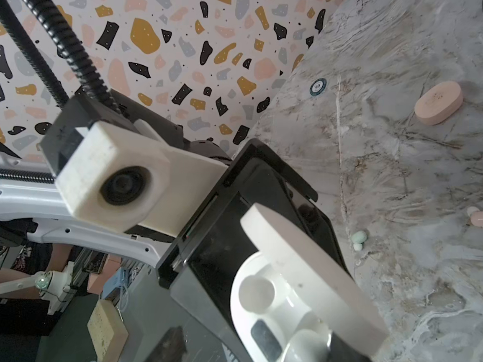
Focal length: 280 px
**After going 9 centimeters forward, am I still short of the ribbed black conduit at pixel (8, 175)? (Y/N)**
Y.

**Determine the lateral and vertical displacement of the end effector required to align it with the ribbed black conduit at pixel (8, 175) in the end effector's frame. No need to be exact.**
26 centimeters left, 4 centimeters down.

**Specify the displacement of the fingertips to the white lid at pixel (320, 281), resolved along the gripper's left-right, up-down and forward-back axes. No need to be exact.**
2 centimeters right, 3 centimeters up, 0 centimeters back.

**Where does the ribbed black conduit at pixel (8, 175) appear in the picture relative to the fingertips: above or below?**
Above.

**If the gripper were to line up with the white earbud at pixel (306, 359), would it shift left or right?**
Right.

